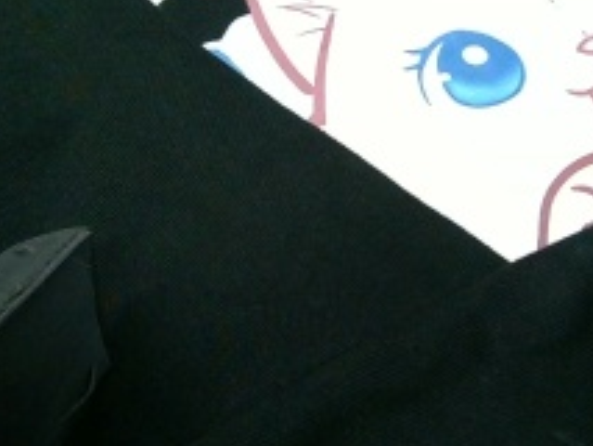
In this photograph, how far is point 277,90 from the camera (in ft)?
0.410

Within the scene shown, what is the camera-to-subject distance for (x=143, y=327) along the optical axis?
0.296 ft

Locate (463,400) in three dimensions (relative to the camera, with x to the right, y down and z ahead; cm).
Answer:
(2.4, 2.5, 8.4)

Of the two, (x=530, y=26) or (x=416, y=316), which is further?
(x=530, y=26)

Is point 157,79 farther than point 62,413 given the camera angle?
Yes

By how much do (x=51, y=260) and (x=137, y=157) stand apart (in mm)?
33

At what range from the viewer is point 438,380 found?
0.085 meters

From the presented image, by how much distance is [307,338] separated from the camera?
89 mm

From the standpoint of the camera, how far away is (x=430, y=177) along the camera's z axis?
114 mm

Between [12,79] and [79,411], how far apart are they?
0.207 ft

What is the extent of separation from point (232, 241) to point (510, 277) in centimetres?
4.4

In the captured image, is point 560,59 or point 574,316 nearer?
point 574,316

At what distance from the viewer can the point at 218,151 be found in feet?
0.349

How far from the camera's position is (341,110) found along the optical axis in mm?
122

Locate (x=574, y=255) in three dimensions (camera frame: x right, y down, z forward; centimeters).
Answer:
(4.4, 0.5, 9.4)

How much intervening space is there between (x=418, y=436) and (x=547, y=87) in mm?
79

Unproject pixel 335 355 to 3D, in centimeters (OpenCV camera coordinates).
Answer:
(0.6, 1.9, 8.7)

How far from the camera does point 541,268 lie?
9.3 cm

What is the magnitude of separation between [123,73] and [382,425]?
7.8cm

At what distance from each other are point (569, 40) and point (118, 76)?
9.5 centimetres

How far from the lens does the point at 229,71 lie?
0.414ft
